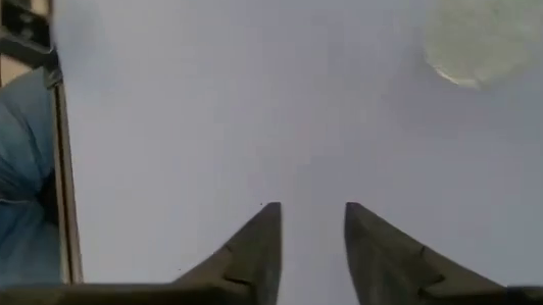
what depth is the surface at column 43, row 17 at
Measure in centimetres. 32.6cm
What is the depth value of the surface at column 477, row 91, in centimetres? 16.5cm
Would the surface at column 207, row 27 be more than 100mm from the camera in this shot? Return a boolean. True
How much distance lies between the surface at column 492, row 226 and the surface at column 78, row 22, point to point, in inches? 14.8in
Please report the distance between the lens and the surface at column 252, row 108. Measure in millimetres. 221mm
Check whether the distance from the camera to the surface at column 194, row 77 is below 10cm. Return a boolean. False
